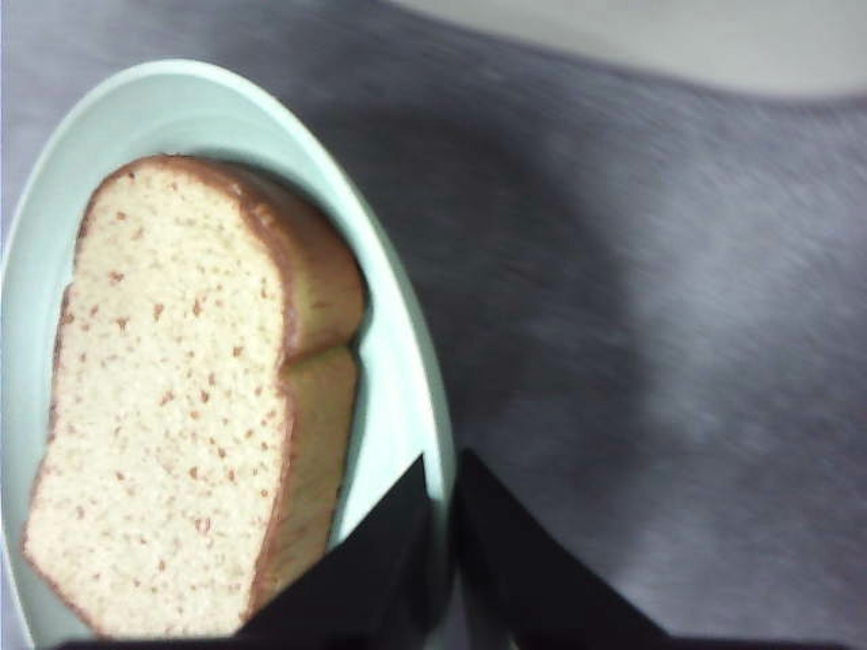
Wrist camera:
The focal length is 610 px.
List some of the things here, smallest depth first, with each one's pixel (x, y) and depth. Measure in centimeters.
- white object: [775, 48], 11.7 cm
- bread slice: [205, 371], 14.3 cm

